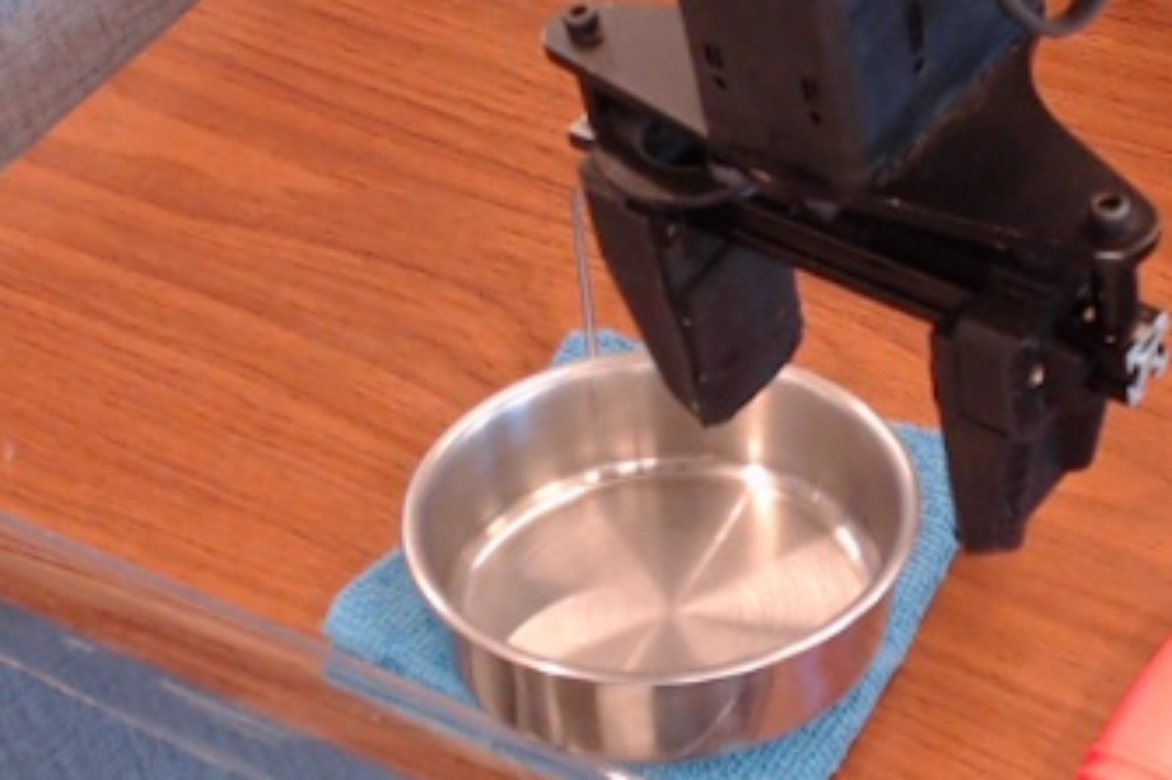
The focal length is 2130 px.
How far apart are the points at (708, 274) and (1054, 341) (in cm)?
6.8
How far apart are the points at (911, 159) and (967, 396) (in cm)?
3.3
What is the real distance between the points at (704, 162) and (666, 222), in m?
0.011
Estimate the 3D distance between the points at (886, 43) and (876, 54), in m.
0.002
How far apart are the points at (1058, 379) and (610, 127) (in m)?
0.084
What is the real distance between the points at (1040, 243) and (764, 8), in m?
0.046
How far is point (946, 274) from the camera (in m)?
0.294
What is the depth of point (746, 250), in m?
0.336
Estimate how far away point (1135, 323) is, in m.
0.283
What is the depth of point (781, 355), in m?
0.354
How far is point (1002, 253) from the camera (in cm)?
28.5
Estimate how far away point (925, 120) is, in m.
0.288
